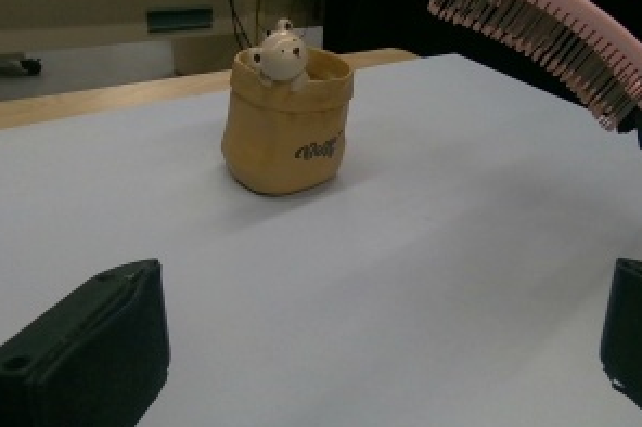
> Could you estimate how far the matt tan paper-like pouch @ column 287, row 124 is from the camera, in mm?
284 mm
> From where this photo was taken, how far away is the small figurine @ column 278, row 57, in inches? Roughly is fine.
10 in
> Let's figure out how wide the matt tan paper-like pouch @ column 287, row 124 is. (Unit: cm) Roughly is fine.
7 cm
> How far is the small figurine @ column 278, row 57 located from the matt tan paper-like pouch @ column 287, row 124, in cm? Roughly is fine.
4 cm
